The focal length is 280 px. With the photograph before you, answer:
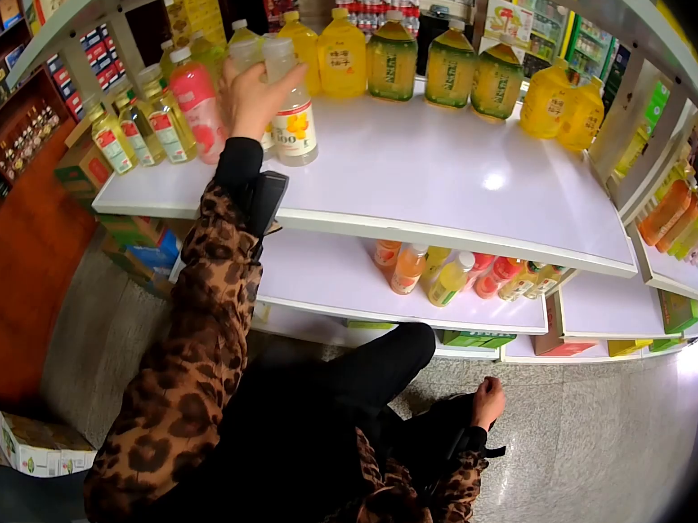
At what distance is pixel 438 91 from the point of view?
48.2cm

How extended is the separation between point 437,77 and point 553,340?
3.495ft

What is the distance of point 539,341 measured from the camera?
3.131ft

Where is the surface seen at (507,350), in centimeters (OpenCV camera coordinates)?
(67.7, 37.4, 99.2)

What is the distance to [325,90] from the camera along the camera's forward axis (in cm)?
52.2

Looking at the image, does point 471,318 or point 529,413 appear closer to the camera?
point 471,318

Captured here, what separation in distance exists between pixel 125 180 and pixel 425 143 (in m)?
0.600

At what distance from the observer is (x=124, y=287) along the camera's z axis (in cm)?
113.4

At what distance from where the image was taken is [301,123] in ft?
1.129

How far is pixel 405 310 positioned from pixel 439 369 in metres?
0.507

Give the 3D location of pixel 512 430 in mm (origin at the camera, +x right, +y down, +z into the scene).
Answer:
(736, 739, 889)

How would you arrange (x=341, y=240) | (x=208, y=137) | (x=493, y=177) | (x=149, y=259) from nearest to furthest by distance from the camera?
(x=208, y=137)
(x=493, y=177)
(x=341, y=240)
(x=149, y=259)

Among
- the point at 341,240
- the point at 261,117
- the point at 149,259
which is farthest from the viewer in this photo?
the point at 149,259

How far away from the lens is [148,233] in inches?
25.15

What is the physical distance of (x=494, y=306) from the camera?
73.0cm

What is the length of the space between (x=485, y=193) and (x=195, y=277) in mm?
430

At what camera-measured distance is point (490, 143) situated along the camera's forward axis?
460 millimetres

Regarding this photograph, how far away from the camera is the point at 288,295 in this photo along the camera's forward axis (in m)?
0.671

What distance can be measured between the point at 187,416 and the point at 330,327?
0.870 meters

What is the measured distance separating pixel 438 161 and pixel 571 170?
0.345 metres

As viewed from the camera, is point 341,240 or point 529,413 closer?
point 341,240

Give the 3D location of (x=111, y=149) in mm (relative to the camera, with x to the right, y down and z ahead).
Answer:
(-465, -222, 360)

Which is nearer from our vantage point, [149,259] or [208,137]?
[208,137]
